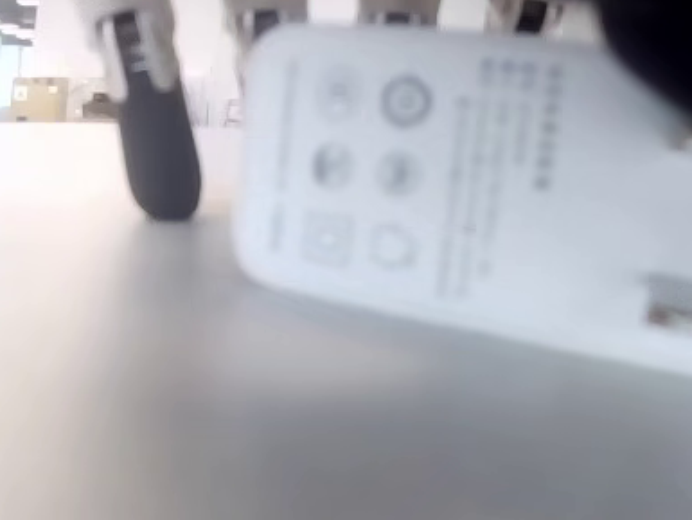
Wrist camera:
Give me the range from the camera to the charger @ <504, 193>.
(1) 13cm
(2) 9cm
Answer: 2
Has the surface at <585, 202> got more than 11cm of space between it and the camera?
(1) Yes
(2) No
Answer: 2
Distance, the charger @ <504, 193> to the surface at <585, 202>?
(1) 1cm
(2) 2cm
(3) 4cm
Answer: 1
